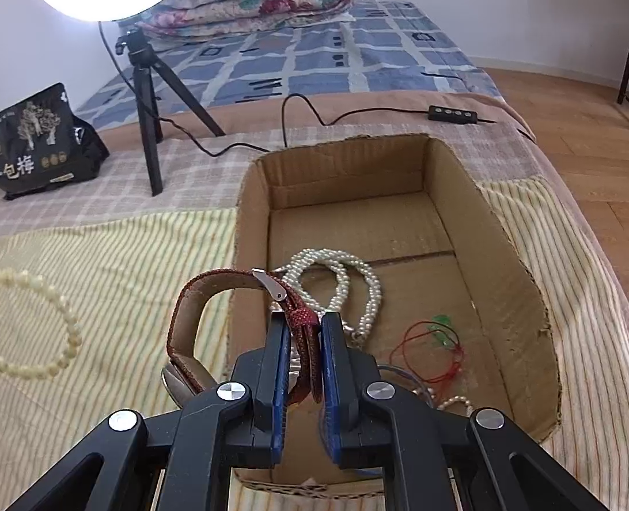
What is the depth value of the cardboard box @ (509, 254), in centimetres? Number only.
20.3
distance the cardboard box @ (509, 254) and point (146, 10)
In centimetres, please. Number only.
40.6
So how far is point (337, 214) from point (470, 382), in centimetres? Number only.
18.5
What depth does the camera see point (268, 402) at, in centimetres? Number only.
7.9
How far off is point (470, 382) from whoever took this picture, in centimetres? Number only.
20.3
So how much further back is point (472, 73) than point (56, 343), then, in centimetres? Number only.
31.6
